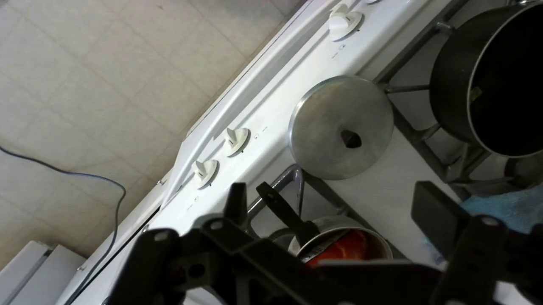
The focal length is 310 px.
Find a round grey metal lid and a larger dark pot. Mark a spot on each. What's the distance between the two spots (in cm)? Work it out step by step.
Round grey metal lid: pixel (342, 120), depth ≈ 42.7 cm
Larger dark pot: pixel (487, 71), depth ≈ 41.5 cm
Difference in the image plane ≈ 20.1 cm
Depth difference = 42.7 - 41.5 = 1.2 cm
Total distance = √(difference in the image plane² + depth difference²) = √(20.1² + 1.2²) = 20.1 cm
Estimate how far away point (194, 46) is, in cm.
125.0
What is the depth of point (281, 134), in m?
0.451
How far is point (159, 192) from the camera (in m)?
1.152
